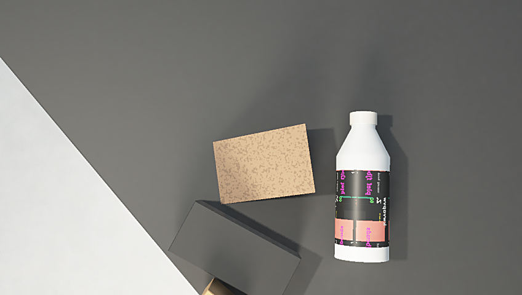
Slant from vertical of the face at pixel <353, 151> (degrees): 48 deg
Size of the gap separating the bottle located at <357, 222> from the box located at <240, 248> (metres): 0.038 m
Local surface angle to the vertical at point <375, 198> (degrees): 74 deg
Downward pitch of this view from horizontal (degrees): 85 deg
